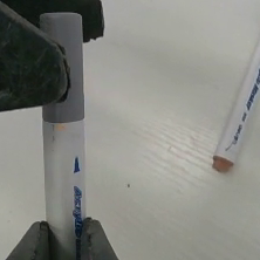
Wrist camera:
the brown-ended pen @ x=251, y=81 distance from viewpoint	28.9 centimetres
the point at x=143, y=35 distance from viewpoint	34.5 centimetres
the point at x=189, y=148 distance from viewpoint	30.0 centimetres
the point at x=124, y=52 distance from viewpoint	34.9 centimetres
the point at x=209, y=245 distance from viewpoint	27.3 centimetres
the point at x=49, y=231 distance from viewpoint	13.1 centimetres
